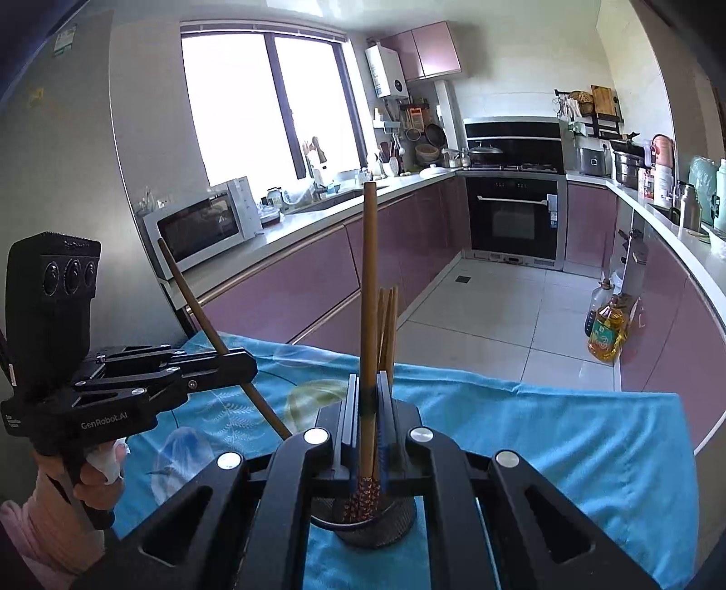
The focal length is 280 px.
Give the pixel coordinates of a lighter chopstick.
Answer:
(369, 295)

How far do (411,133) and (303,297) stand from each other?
7.134ft

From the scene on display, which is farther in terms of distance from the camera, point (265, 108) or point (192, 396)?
point (265, 108)

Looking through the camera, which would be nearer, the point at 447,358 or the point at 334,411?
the point at 334,411

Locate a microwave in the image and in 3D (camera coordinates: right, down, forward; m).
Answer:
(200, 227), at (-0.586, -0.310, 0.835)

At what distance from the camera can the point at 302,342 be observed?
1.076m

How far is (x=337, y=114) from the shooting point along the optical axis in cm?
186.8

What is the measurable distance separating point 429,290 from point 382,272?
25.27 inches

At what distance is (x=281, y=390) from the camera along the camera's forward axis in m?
0.397

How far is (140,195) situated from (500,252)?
249.0 cm

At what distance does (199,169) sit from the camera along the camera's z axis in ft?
3.530

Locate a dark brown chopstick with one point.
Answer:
(200, 313)

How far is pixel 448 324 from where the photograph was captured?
1.663 metres

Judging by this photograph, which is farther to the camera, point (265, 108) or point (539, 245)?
point (539, 245)

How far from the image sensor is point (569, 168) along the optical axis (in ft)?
5.480

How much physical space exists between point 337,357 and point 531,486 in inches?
14.94

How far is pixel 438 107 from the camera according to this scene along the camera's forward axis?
6.947ft

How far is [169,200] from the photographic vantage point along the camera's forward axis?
971 millimetres

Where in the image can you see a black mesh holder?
(363,526)

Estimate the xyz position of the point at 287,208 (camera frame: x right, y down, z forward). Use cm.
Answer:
(-44.8, -61.4, 149.3)

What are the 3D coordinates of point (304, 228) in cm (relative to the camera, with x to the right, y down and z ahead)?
(-22.5, -32.1, 99.0)
